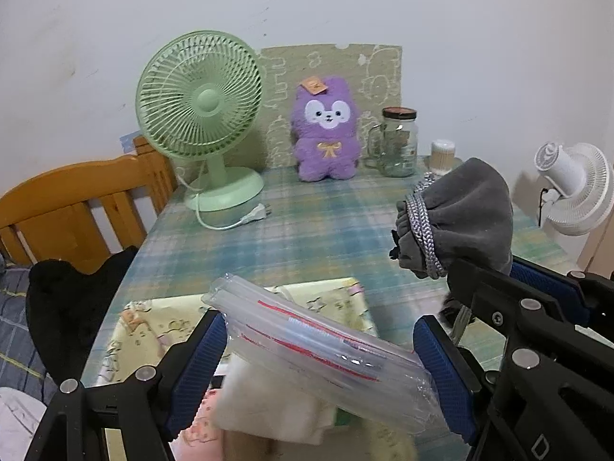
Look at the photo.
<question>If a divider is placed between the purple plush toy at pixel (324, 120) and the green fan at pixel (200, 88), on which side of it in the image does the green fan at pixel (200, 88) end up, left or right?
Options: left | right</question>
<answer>left</answer>
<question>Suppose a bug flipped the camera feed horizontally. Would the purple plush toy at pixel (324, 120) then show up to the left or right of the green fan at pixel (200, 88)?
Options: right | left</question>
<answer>left</answer>
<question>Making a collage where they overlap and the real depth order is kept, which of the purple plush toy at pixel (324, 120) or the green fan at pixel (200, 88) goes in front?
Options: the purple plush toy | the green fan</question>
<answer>the green fan</answer>
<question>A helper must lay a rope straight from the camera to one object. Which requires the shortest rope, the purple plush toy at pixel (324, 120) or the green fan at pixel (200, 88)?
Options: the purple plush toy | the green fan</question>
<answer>the green fan</answer>
